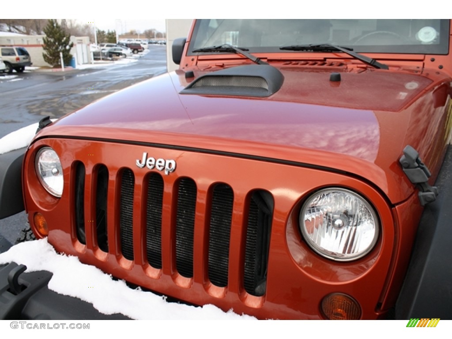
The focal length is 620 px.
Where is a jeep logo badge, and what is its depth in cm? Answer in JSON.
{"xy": [156, 163], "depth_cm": 181.9}
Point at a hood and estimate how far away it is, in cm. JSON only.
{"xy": [267, 119], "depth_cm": 185.1}
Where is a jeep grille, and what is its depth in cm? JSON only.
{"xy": [182, 224], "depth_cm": 186.7}
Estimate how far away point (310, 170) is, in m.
1.652
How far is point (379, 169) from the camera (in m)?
1.626
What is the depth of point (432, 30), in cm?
246.5
